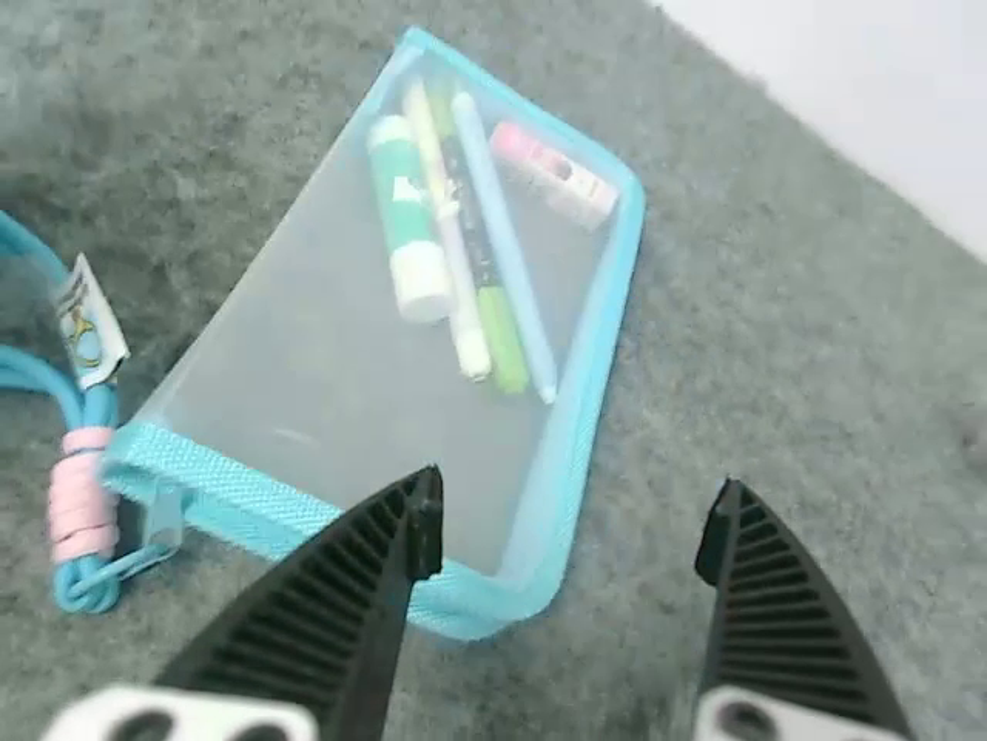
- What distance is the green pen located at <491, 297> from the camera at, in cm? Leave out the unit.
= 26.7
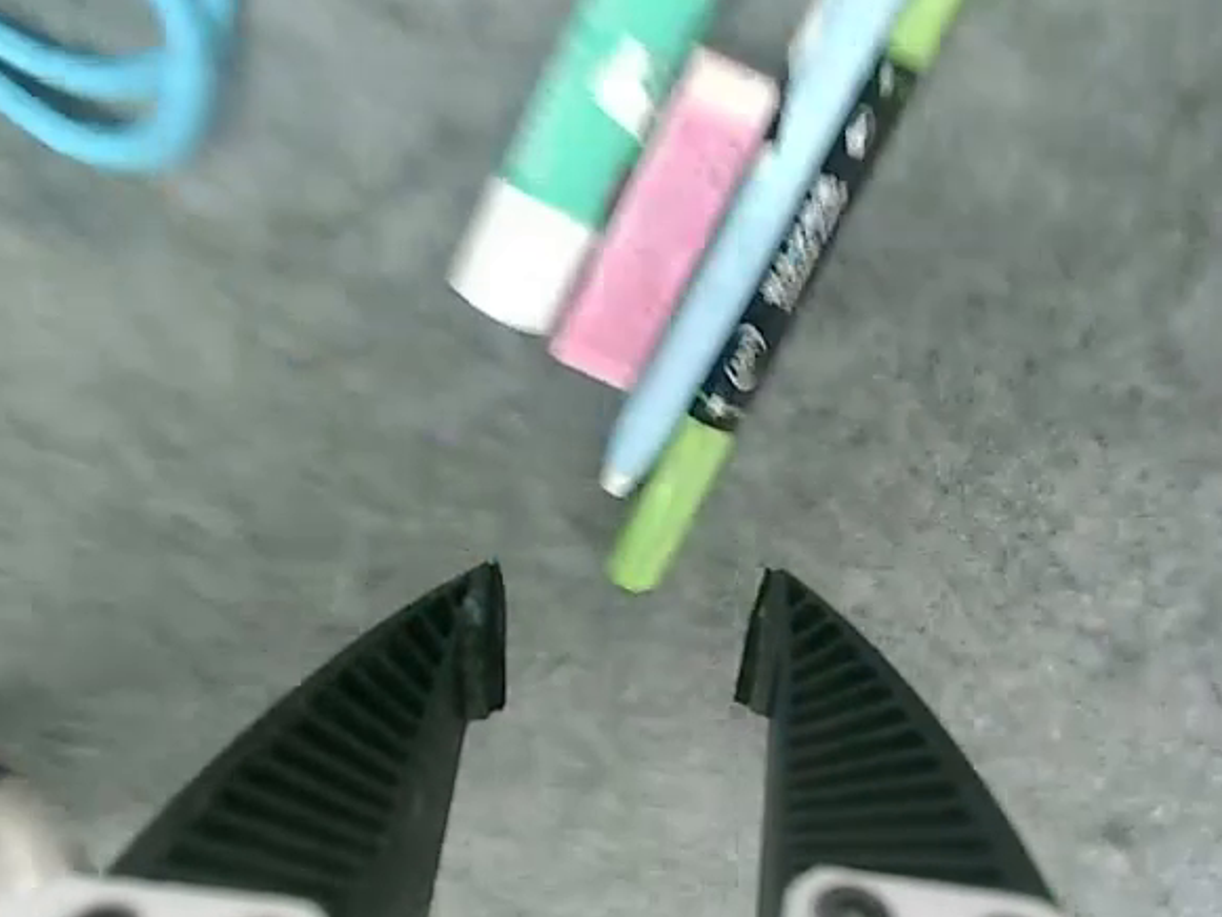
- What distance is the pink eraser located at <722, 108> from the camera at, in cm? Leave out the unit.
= 16.4
